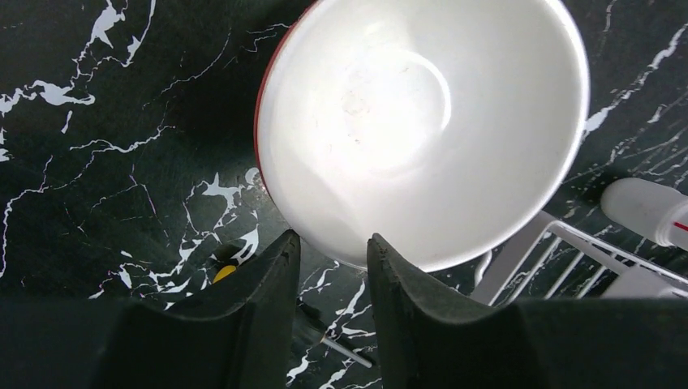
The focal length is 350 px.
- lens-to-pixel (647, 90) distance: 22.5 centimeters
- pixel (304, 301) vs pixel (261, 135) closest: Pixel (261, 135)
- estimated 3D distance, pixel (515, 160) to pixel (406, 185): 4.7 centimeters
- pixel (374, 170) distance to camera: 16.4 centimeters
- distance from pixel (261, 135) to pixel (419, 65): 8.5 centimeters
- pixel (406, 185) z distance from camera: 16.4 centimeters
